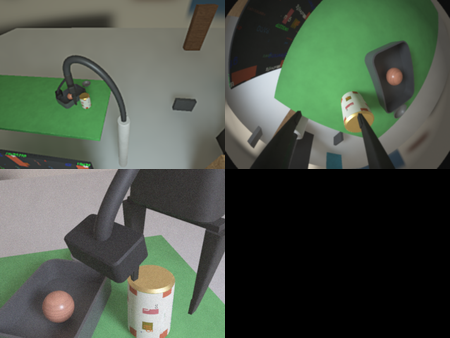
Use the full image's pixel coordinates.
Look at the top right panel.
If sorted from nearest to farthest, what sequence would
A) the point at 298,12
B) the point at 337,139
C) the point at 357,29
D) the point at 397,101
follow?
the point at 357,29 → the point at 397,101 → the point at 298,12 → the point at 337,139

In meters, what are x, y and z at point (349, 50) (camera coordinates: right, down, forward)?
(0.034, -0.096, 0.216)

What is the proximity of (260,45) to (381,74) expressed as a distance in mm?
487

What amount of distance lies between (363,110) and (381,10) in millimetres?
322

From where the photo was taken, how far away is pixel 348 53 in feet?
0.716

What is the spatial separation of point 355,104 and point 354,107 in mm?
11

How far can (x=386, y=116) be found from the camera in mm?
314

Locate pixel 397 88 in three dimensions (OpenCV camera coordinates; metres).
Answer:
(0.243, 0.017, 0.263)

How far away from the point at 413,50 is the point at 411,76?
12.5 centimetres

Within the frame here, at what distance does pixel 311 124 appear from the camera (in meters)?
1.314

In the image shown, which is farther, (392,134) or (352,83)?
(392,134)

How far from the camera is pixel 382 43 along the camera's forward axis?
208 millimetres

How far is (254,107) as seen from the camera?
46.65 inches

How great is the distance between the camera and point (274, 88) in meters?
1.049

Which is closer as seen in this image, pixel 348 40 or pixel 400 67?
pixel 348 40

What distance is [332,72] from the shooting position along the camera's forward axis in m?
0.236

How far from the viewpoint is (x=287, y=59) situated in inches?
8.40
